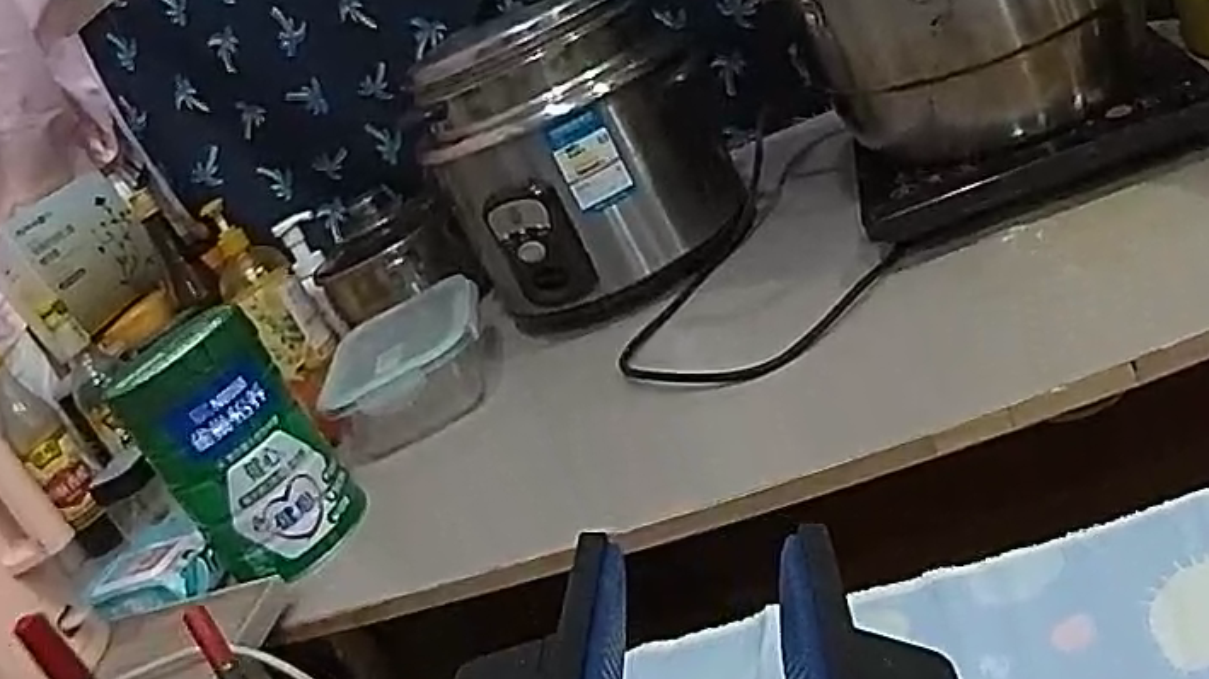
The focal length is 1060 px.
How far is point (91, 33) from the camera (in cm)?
112.0
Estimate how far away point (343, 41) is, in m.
1.103
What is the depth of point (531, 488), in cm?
68.2
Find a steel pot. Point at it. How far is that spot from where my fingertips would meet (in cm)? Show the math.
Where the fingertips would meet: at (707, 598), depth ≈ 12.9 cm
Steel pot: at (582, 164), depth ≈ 82.5 cm
Ahead = object depth − fingertip depth = 82.5 − 12.9 = 69.6 cm
Right of the fingertips ≈ -9.2 cm
Down from the fingertips ≈ -14.8 cm
Distance = √(ahead² + right² + down²) = √(69.6² + (-9.2)² + (-14.8)²) = 71.7 cm
